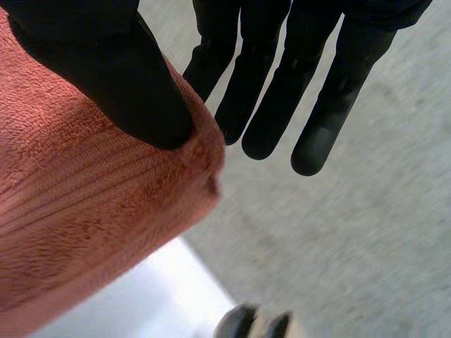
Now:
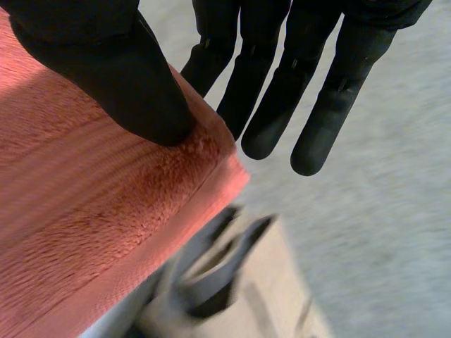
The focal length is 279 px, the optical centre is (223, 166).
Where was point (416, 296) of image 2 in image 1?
out of view
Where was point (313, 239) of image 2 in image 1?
[328, 317]
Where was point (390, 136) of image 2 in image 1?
[374, 205]
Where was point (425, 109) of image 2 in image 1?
[397, 178]
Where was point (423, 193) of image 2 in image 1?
[418, 253]
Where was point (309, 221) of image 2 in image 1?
[320, 298]
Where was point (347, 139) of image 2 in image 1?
[336, 213]
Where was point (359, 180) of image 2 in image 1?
[357, 250]
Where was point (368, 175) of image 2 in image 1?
[364, 244]
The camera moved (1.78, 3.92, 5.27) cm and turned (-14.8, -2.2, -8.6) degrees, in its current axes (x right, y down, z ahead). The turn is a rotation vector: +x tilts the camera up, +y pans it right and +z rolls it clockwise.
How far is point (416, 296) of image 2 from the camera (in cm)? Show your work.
Match in image 1: out of view, so can't triangulate
Depth by eye ≈ 58.4 cm
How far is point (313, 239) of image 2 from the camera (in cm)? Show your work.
Match in image 1: (328, 317)
Lens distortion: small
With the camera's turn undone = (328, 317) rotated by (14.8, 2.2, 8.6) degrees = (312, 248)
Shift in y = 248 - 239 = 9 px, too small to triangulate
Depth by eye ≈ 62.4 cm
